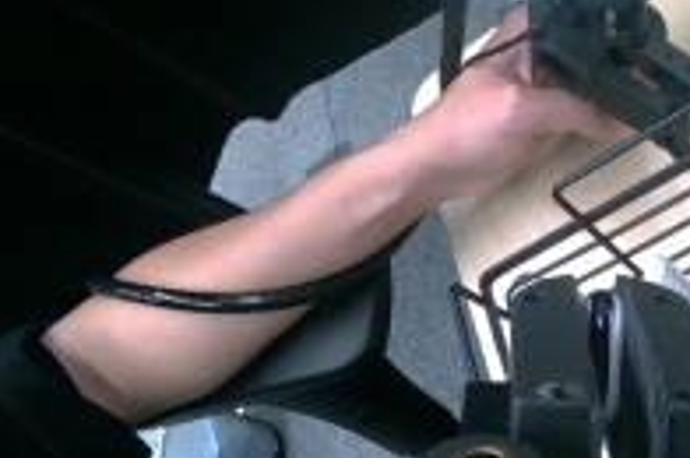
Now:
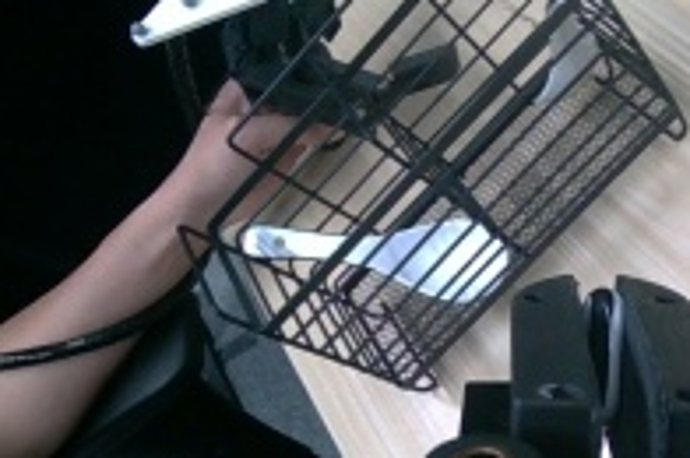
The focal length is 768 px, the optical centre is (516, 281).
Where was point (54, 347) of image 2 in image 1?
[225, 297]
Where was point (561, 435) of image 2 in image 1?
on the gripper
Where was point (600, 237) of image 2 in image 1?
out of view
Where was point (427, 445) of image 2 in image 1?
out of view
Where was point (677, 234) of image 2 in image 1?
out of view
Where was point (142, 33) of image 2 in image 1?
out of view
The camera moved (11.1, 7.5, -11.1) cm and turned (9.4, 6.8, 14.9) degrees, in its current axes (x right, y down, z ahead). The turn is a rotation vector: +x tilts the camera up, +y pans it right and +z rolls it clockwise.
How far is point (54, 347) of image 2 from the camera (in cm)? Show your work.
In image 1: (225, 297)
Lens distortion: small
With the camera's turn undone = (225, 297) rotated by (-9.4, -6.8, -14.9) degrees = (139, 521)
Shift in y = 521 - 347 = 174 px
Pixels from centre = 521 - 281 = 240 px
Depth = (focal length · move down - pixels from centre · move ahead) / shift = (768 · 7.5 - 240 · (-11.1)) / 174 = (5760 - (-2664)) / 174 = 8424 / 174 = 48.4 cm
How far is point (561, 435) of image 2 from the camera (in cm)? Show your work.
In image 1: it moves with the camera, so can't triangulate
Estimated depth ≈ 7.7 cm
